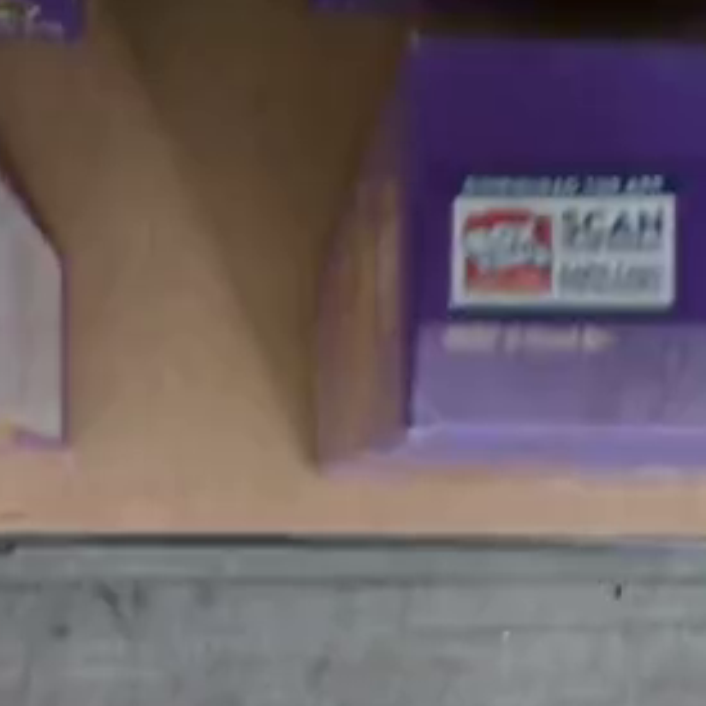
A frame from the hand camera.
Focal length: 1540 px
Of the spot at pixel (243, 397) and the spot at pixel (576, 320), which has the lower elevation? The spot at pixel (243, 397) is lower.
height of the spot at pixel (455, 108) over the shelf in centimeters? Its height is 19.8 cm.
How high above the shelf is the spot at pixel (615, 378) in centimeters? It's 20.1 cm up.
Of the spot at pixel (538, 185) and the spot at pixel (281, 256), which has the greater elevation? The spot at pixel (538, 185) is higher.
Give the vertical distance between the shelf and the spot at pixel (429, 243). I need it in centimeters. It's 20.0 cm up.
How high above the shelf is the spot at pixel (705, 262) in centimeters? It's 20.1 cm up.
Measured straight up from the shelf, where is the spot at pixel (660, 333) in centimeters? It's 20.1 cm up.
